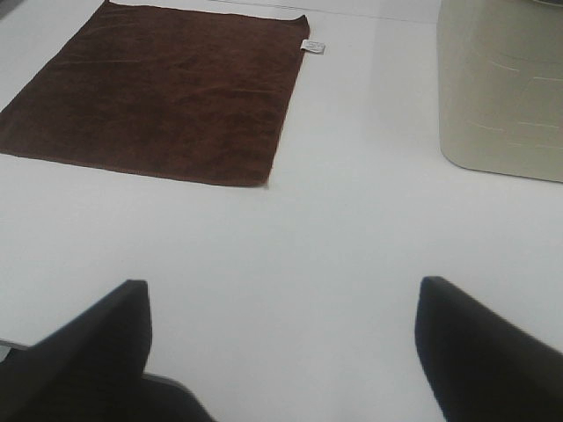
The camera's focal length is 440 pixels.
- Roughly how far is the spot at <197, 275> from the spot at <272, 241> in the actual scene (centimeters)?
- 7.5 cm.
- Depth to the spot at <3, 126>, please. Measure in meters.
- 0.511 m.
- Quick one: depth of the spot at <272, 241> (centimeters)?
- 41.2 cm.
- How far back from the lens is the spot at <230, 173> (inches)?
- 18.3 in.
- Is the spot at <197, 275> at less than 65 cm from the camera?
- Yes.
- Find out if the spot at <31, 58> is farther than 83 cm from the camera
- No.
